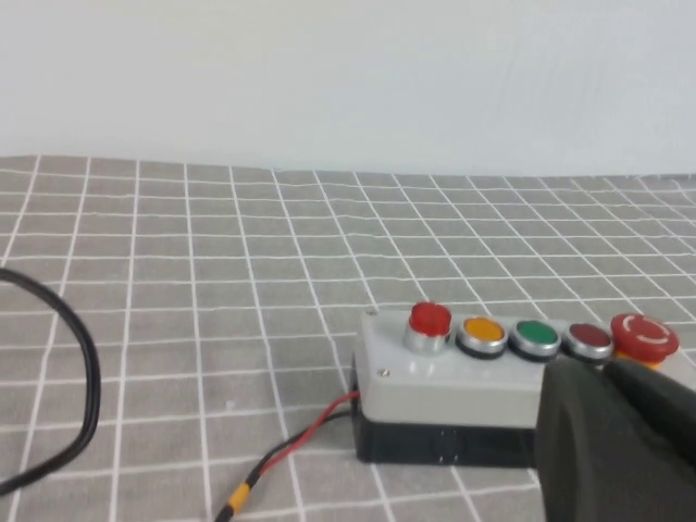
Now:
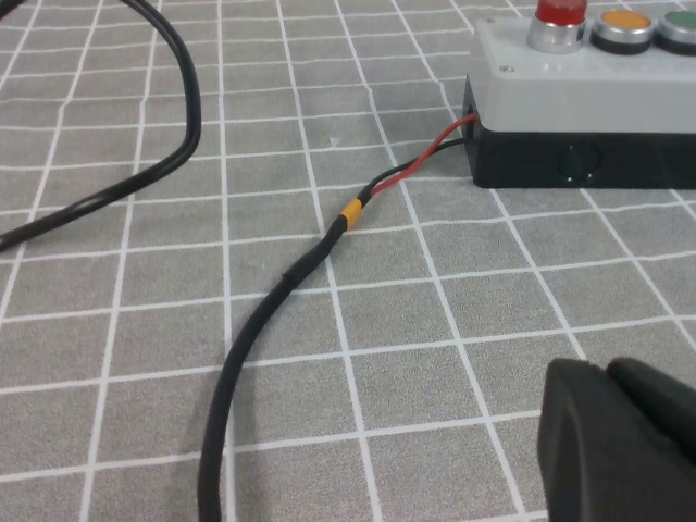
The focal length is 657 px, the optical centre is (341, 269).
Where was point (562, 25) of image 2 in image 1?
[431, 336]
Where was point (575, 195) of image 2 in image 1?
[446, 473]
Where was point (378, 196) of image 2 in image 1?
[267, 473]
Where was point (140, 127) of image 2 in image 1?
[40, 385]
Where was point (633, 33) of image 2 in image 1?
[489, 345]
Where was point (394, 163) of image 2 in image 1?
[284, 433]
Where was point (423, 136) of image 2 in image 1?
[314, 400]
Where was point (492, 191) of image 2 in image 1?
[372, 468]
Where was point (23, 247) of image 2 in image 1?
out of view
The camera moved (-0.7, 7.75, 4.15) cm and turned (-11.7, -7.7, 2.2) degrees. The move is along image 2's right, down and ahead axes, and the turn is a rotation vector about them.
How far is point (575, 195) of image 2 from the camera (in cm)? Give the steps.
Same point in image 1: (446, 473)
Lens distortion: small
Without the rotation = (446, 473) rotated by (11.7, 7.7, -2.2) degrees = (538, 331)
Disparity in y = 331 − 195 = 136 px
Pixels from centre = 331 − 269 = 62 px
Depth = (focal length × move down − pixels from centre × move ahead) / disparity = (657 × 7.75 − 62 × 4.15) / 136 = (5091.75 − 257.3) / 136 = 4834.45 / 136 = 35.5 cm
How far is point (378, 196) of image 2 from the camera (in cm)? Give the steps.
Same point in image 1: (267, 473)
Lens distortion: small
Without the rotation = (267, 473) rotated by (11.7, 7.7, -2.2) degrees = (362, 333)
Disparity in y = 333 − 196 = 137 px
Pixels from centre = 333 − 269 = 64 px
Depth = (focal length × move down − pixels from centre × move ahead) / disparity = (657 × 7.75 − 64 × 4.15) / 137 = (5091.75 − 265.6) / 137 = 4826.15 / 137 = 35.2 cm
